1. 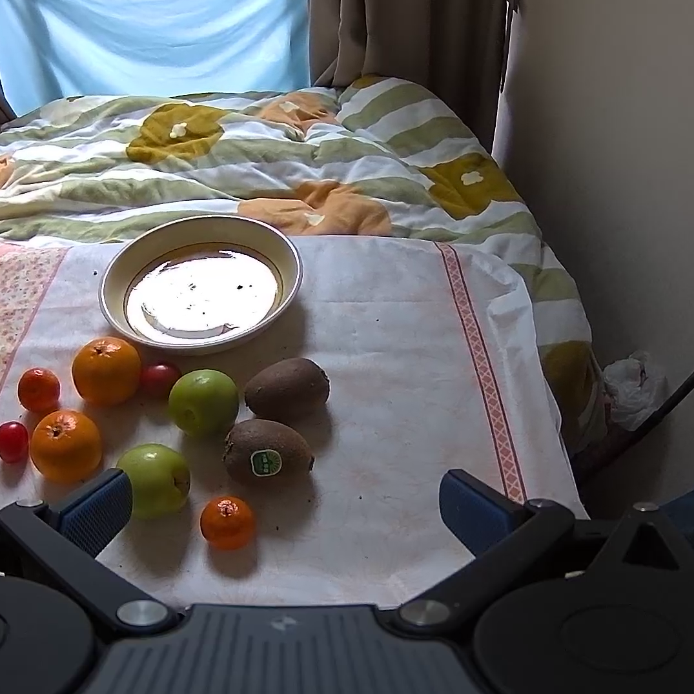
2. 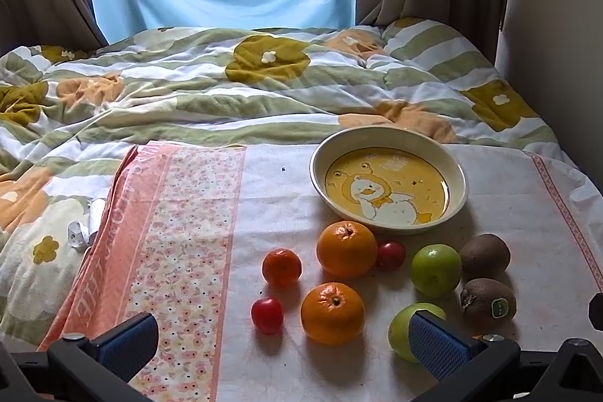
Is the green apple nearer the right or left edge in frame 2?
right
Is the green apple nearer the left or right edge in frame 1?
left
